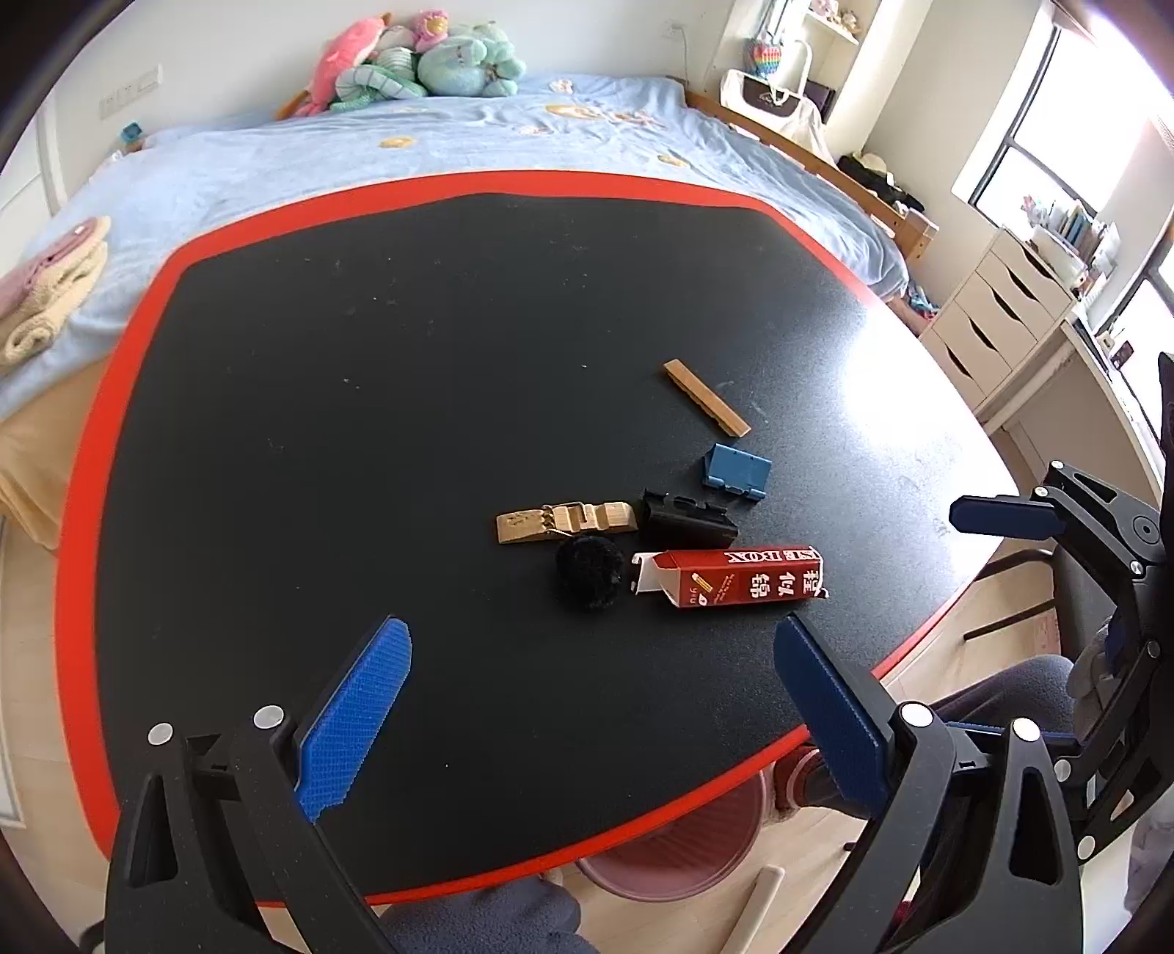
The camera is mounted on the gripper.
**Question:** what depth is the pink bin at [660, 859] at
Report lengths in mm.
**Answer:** ~395 millimetres

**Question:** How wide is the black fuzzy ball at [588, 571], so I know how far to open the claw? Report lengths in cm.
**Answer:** ~2.7 centimetres

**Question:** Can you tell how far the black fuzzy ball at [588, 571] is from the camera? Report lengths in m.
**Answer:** ~0.163 metres

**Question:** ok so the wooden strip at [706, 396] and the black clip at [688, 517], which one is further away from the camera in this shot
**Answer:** the wooden strip

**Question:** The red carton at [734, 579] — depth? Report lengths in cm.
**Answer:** ~17.5 centimetres

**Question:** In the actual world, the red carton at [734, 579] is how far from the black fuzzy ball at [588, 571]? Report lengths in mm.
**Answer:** ~60 millimetres

